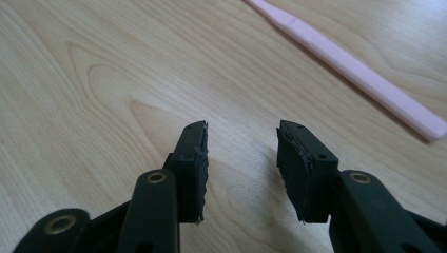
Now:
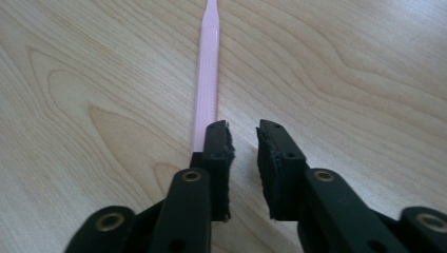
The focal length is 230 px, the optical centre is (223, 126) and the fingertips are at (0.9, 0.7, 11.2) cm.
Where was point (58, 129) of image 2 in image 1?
[99, 122]
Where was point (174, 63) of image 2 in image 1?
[217, 61]
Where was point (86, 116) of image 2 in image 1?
[128, 110]
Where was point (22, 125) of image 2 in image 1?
[62, 118]
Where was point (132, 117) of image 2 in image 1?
[175, 112]
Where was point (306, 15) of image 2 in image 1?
[346, 19]
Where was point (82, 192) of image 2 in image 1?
[125, 187]
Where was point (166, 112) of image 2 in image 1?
[211, 108]
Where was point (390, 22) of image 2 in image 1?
[432, 27]
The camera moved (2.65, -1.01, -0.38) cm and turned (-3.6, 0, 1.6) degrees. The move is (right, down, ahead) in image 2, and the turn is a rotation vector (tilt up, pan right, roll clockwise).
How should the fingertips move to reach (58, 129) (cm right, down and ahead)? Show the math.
In image 1: (99, 122)
Lens distortion: small
With the camera's turn undone = (99, 122) rotated by (3.6, 0, -1.6) degrees = (98, 111)
Shift in x = 98 - 58 = 40 px
Pixels from centre = 98 - 223 = -125 px
Depth = (focal length × move right - pixels from centre × move ahead) / shift = (230 × 2.65 - (-125) × (-0.38)) / 40 = (609.5 - 47.5) / 40 = 562 / 40 = 14.1 cm
Right of the camera = (x - centre x) × depth / focal length = (58 - 223) × 14.1 / 230 = -10.1 cm
Down from the camera = (y - centre y) × depth / focal length = (129 - 126) × 14.1 / 230 = 0.2 cm
Offset = (right, down, depth) - fingertips = (-10.1, 0.2, 14.1) - (0.9, 0.7, 11.2) = (-11.0, -0.5, 2.9) cm
Would the fingertips close on that exact spot? no
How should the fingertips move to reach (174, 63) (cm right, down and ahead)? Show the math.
In image 1: (217, 61)
Lens distortion: small
With the camera's turn undone = (217, 61) rotated by (3.6, 0, -1.6) degrees = (215, 45)
Shift in x = 215 - 174 = 41 px
Pixels from centre = 215 - 223 = -8 px
Depth = (focal length × move right - pixels from centre × move ahead) / shift = (230 × 2.65 - (-8) × (-0.38)) / 41 = (609.5 - 3.04) / 41 = 606.46 / 41 = 14.8 cm
Right of the camera = (x - centre x) × depth / focal length = (174 - 223) × 14.8 / 230 = -3.2 cm
Down from the camera = (y - centre y) × depth / focal length = (63 - 126) × 14.8 / 230 = -4.1 cm
Offset = (right, down, depth) - fingertips = (-3.2, -4.1, 14.8) - (0.9, 0.7, 11.2) = (-4.1, -4.8, 3.6) cm
Would the fingertips close on that exact spot? no
